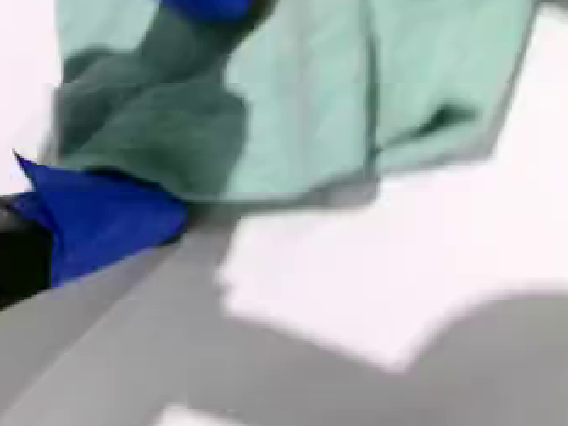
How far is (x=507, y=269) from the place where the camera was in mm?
81

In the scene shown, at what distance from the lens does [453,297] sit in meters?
0.08

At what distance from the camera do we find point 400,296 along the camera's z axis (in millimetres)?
87

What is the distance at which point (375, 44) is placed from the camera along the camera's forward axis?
0.287 ft

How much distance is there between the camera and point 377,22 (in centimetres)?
8.8
